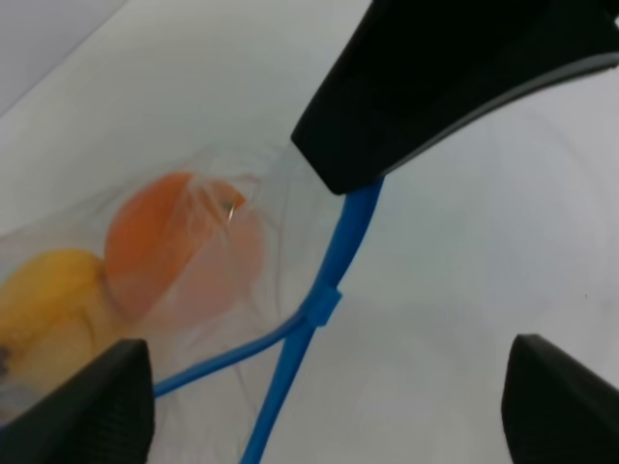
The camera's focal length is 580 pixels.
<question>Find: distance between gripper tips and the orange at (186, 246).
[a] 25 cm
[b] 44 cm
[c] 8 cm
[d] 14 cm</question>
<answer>[a] 25 cm</answer>
